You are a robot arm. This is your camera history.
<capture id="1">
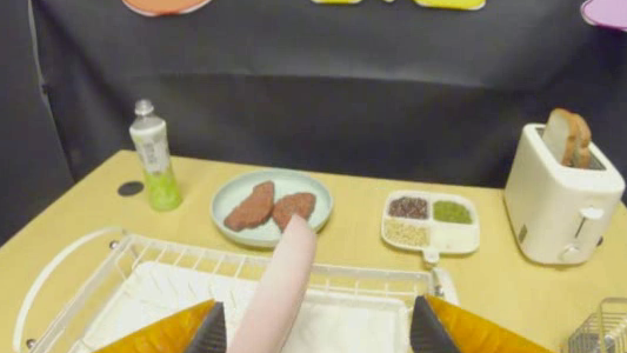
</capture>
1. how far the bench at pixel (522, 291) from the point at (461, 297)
0.095 m
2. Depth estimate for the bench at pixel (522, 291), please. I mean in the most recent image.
0.452 m
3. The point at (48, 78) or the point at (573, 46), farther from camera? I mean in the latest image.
the point at (48, 78)
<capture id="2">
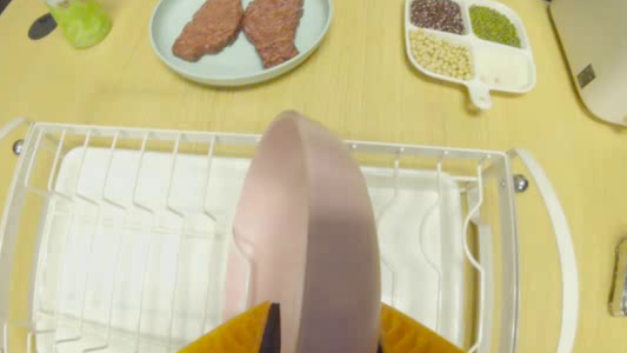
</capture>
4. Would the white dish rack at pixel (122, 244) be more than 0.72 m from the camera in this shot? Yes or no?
no
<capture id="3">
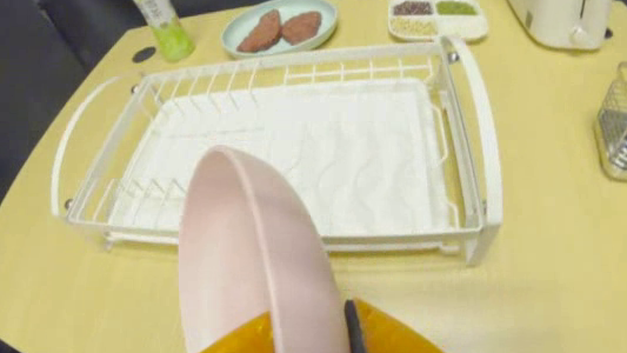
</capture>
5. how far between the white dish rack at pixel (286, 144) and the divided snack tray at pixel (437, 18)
0.377 m
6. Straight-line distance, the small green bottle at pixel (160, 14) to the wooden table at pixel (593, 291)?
0.732 m
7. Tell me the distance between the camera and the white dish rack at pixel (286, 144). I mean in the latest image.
0.429 m
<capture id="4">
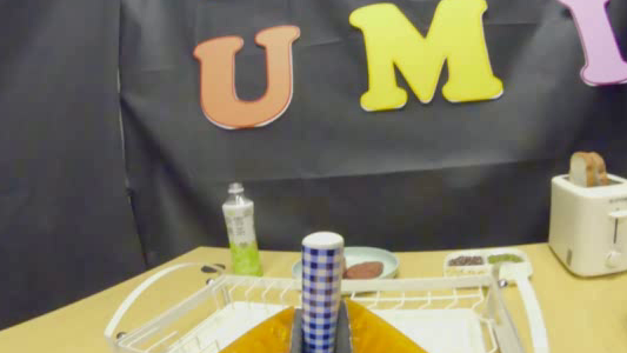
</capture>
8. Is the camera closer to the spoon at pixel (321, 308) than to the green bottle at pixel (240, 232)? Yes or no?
yes
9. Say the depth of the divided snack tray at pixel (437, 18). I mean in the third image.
0.561 m
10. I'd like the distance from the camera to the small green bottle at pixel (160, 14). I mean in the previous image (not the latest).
0.553 m
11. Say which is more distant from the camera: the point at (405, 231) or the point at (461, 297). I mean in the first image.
the point at (405, 231)
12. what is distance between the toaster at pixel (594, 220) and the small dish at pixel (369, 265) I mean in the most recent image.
0.421 m
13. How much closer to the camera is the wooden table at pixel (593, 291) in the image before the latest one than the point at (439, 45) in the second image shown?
0.163 m
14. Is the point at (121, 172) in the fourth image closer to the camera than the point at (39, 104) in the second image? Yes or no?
no
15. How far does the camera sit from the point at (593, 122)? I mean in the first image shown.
0.689 m
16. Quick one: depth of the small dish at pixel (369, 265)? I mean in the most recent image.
0.701 m
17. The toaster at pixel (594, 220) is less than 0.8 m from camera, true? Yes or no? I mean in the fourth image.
yes
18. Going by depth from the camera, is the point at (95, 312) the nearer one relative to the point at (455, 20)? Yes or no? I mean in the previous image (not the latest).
yes
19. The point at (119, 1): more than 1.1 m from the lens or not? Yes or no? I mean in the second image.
no
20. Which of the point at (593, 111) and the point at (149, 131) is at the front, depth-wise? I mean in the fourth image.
the point at (593, 111)
